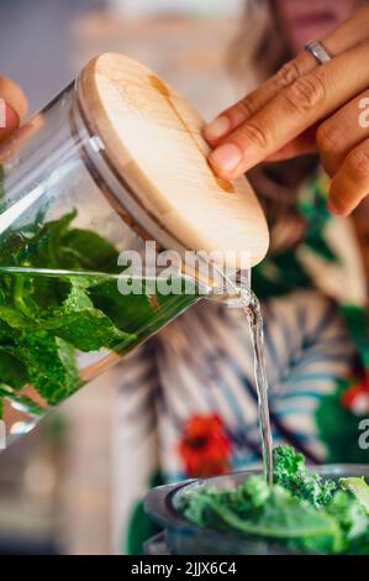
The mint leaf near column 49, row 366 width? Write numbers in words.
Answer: three centimetres
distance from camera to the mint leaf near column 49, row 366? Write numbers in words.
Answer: fifty centimetres
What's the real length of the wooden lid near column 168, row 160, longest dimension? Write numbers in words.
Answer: ten centimetres
